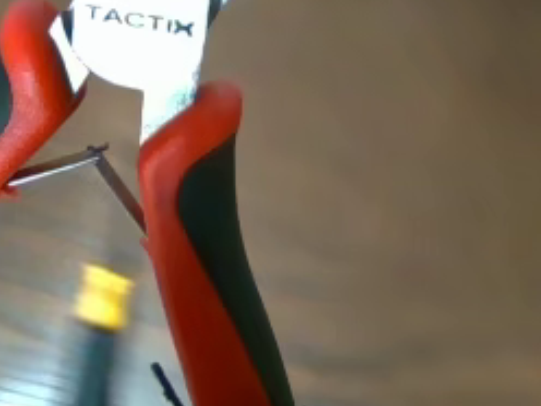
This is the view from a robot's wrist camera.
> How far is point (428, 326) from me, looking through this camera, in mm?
301 mm
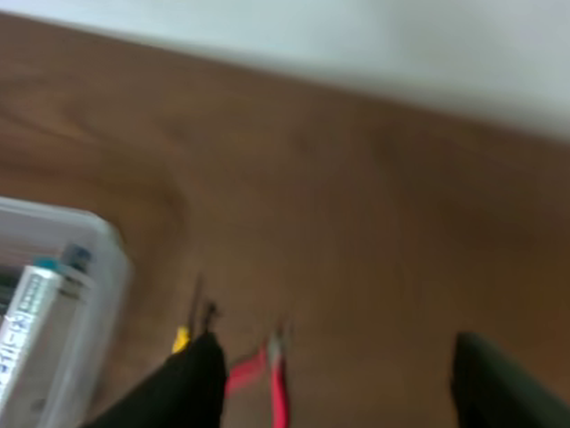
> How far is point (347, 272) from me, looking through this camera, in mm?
448 mm
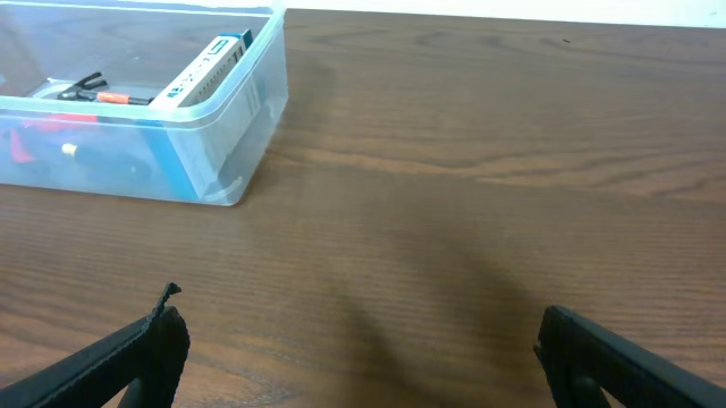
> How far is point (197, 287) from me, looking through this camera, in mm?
246 mm
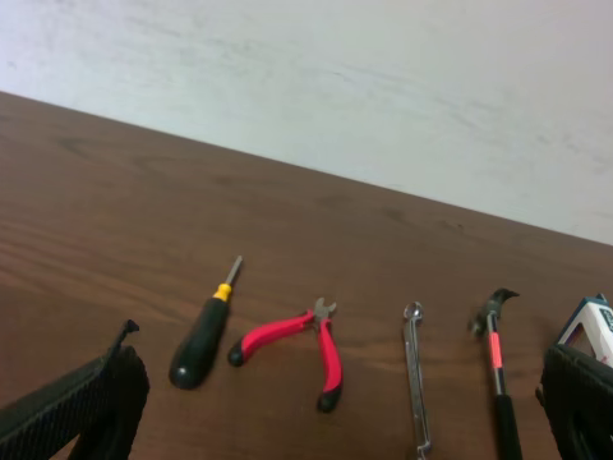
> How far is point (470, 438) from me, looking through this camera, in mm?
281 mm
